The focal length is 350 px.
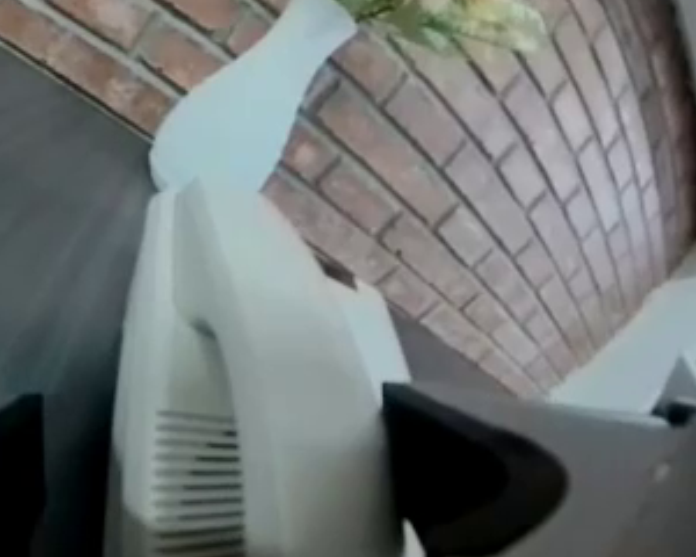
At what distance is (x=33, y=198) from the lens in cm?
13.5

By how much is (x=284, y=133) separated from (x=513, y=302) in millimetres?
615

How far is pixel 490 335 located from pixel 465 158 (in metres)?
0.418

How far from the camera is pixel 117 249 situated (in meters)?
0.172

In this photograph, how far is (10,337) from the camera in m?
0.090

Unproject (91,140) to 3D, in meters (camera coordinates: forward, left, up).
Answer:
(0.218, 0.204, 0.114)

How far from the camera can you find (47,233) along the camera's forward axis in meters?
0.132

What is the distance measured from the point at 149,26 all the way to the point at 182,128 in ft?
0.482

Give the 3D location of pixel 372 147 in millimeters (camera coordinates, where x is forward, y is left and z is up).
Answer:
(432, -36, 160)

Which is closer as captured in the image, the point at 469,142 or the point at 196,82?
the point at 196,82

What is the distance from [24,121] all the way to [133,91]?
0.155 m

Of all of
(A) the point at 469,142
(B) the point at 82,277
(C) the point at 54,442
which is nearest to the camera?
(C) the point at 54,442

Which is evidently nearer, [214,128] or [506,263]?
[214,128]

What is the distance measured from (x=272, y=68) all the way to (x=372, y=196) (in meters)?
0.254

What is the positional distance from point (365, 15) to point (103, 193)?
0.239 metres

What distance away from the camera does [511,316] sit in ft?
2.501

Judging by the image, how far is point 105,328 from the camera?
13.4cm

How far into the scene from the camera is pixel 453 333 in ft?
2.376

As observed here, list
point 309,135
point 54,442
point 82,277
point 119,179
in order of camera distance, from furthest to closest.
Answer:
point 309,135, point 119,179, point 82,277, point 54,442

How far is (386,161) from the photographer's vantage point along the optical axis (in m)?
0.450

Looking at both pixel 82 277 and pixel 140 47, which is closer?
pixel 82 277

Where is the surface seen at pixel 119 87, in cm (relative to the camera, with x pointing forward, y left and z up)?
(27.7, 22.8, 20.5)

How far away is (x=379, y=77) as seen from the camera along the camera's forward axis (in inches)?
15.03
